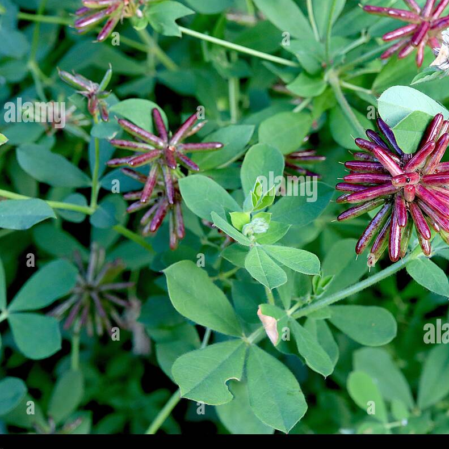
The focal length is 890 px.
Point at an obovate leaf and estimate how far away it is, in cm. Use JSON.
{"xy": [273, 391], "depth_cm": 19.7}
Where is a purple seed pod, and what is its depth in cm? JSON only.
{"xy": [407, 189], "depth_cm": 17.9}
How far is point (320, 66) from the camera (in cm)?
22.2
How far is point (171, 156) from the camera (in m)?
0.206
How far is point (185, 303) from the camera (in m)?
0.197
